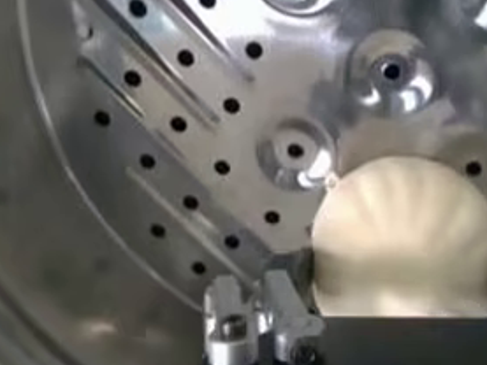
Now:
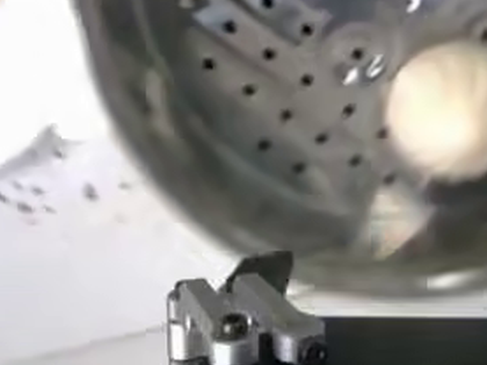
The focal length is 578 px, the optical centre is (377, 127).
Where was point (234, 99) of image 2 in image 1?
[126, 167]
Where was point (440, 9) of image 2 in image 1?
[415, 121]
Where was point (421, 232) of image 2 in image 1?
out of view
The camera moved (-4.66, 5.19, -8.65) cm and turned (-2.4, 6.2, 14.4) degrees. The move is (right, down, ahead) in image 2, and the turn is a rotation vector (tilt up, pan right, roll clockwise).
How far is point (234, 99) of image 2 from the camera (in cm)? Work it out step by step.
In image 1: (126, 167)
Lens distortion: small
With the camera's turn undone = (126, 167) rotated by (2.4, -6.2, -14.4) degrees = (66, 217)
Parallax in x = 66 - 234 = -168 px
Pixels from centre = 66 - 377 = -311 px
Depth = (focal length * move right - pixels from centre * move ahead) / parallax = (578 * (-4.66) - (-311) * (-8.65)) / (-168) = (-2693.48 - 2690.15) / (-168) = -5383.63 / (-168) = 32.0 cm
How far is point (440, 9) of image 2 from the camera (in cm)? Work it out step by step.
In image 1: (415, 121)
Lens distortion: small
With the camera's turn undone = (415, 121) rotated by (2.4, -6.2, -14.4) degrees = (347, 96)
Parallax in x = 347 - 440 = -93 px
Pixels from centre = 347 - 377 = -30 px
Depth = (focal length * move right - pixels from centre * move ahead) / parallax = (578 * (-4.66) - (-30) * (-8.65)) / (-93) = (-2693.48 - 259.5) / (-93) = -2952.98 / (-93) = 31.8 cm
